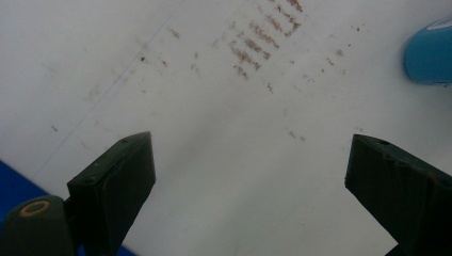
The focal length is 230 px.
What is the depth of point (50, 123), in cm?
18.9
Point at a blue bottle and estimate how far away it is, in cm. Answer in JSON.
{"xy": [429, 46], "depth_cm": 16.5}
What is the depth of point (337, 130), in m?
0.200
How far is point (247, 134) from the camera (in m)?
0.198
